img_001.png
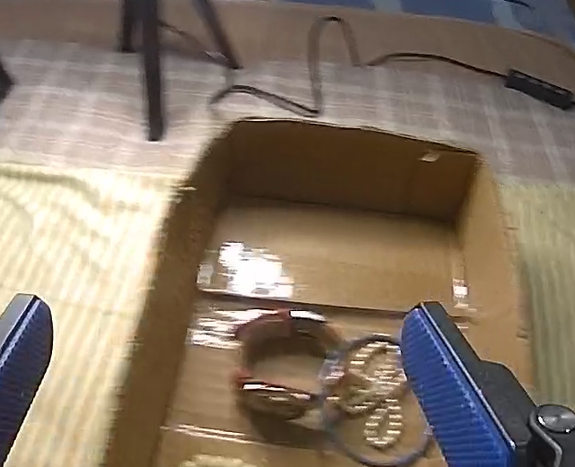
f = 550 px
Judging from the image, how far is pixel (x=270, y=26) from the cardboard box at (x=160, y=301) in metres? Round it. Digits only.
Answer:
0.35
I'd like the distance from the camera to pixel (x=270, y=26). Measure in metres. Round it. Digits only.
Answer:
0.51
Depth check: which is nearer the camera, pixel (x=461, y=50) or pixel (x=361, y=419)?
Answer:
pixel (x=361, y=419)
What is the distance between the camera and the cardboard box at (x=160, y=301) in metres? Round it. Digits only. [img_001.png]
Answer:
0.26
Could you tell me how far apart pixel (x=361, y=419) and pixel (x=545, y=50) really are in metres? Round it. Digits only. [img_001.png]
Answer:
0.46
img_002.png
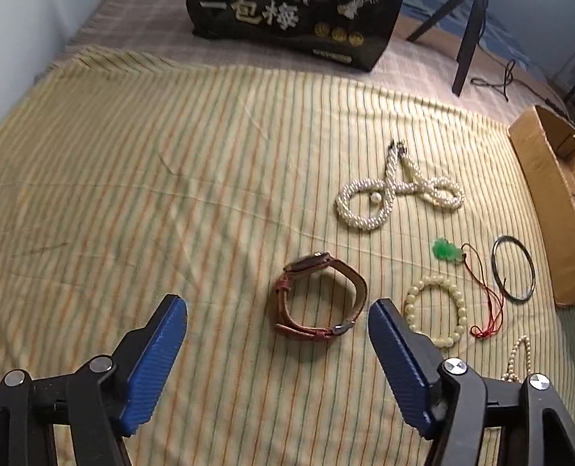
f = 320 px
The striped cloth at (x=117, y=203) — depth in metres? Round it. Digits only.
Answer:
0.22
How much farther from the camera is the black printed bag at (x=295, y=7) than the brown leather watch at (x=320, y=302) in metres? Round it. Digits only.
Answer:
0.07
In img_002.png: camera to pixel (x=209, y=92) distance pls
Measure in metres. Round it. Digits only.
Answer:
0.28
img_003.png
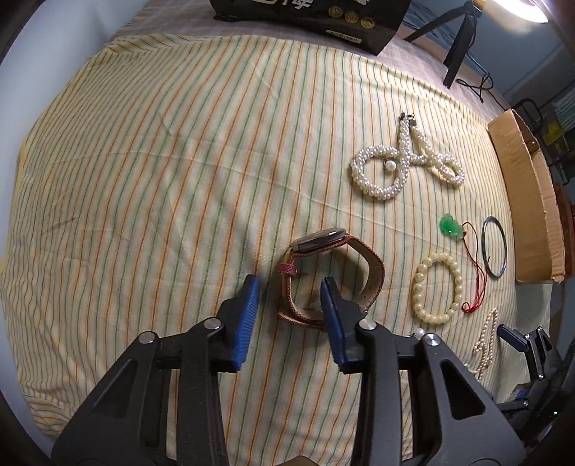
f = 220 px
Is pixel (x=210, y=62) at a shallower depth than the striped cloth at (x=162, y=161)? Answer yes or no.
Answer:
No.
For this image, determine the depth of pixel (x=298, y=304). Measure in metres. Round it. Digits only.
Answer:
0.13
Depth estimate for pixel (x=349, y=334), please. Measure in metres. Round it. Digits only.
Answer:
0.07
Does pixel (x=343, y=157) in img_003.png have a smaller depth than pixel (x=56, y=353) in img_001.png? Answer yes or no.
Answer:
Yes.
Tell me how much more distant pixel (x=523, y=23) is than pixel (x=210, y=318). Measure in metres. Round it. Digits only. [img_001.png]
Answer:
0.28
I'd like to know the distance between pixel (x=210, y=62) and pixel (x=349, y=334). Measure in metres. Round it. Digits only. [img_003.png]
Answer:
0.23
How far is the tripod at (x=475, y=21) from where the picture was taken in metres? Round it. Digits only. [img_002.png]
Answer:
0.31
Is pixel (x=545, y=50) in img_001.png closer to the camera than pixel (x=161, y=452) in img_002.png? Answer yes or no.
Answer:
No.
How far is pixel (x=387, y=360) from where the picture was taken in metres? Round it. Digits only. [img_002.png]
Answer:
0.09
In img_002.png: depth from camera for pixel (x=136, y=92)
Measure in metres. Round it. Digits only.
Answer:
0.26
